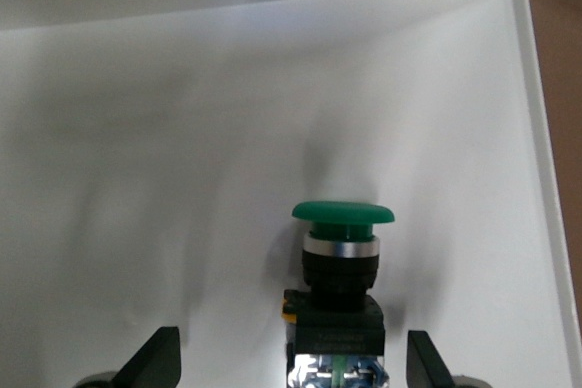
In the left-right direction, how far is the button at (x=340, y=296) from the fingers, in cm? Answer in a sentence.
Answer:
I need to move sideways to line up with the button at (x=340, y=296), and the move is 1.7 cm to the right.
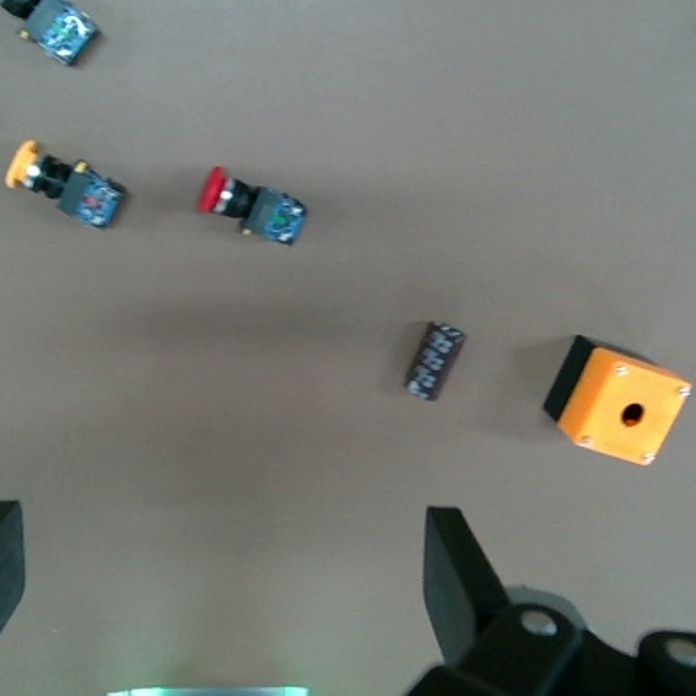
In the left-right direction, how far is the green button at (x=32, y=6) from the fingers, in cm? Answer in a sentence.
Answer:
I need to move sideways to line up with the green button at (x=32, y=6), and the move is 15.5 cm to the left.
